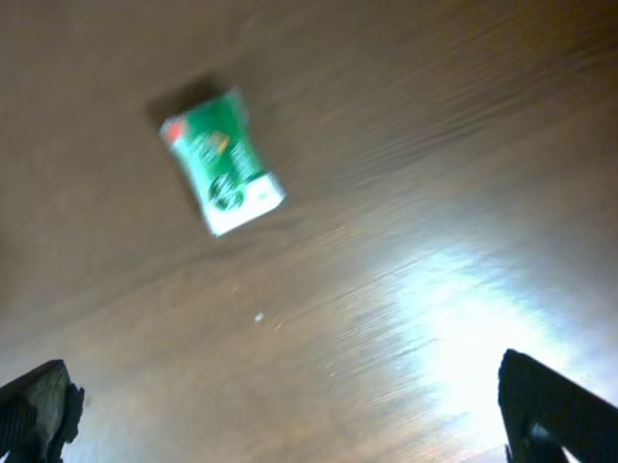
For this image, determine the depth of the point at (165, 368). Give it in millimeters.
Maybe 352 mm.
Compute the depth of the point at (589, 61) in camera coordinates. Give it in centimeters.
The depth is 34.4 cm.
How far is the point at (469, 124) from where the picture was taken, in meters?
It's 0.341 m away.
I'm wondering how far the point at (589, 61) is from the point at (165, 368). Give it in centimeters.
~42.4 cm
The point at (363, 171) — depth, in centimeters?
33.8 cm from the camera.
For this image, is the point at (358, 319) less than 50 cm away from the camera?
yes
